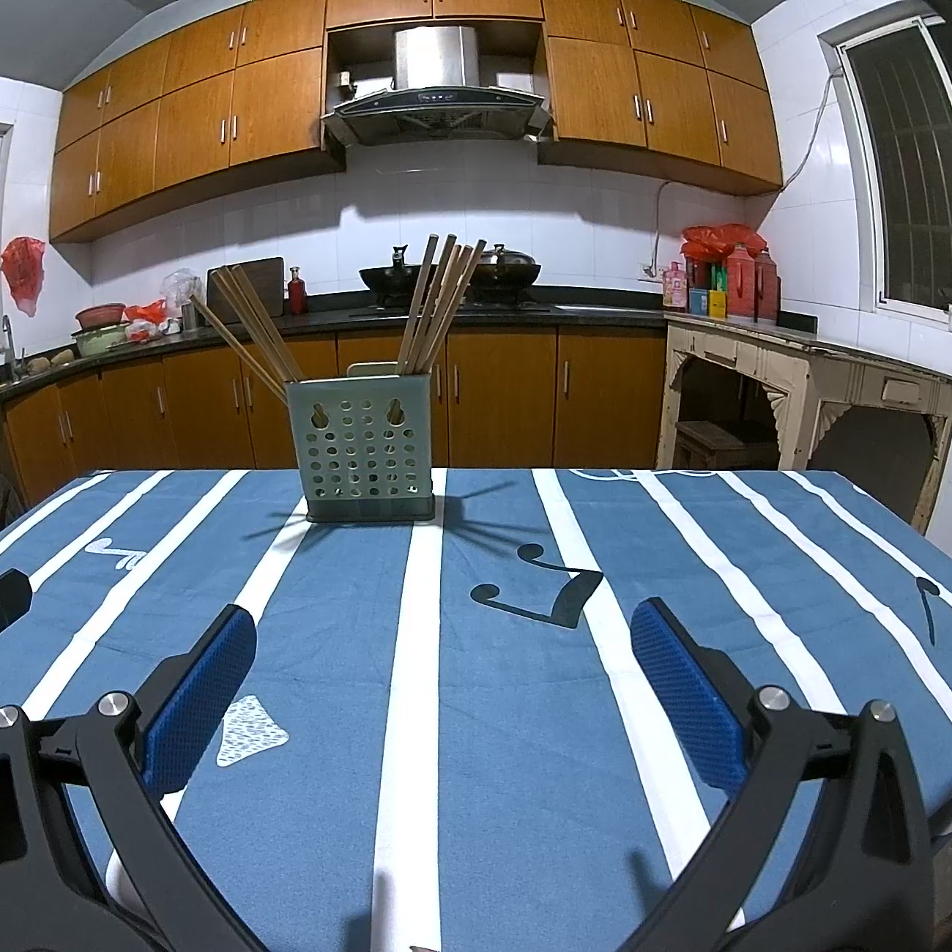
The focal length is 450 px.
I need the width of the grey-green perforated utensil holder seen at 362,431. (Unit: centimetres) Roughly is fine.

Approx. 13 centimetres

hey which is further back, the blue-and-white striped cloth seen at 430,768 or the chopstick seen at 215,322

The chopstick

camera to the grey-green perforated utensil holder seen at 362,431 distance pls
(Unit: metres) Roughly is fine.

Approx. 0.41 metres

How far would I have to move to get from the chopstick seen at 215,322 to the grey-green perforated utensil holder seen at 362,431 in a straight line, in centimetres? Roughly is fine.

Approx. 17 centimetres

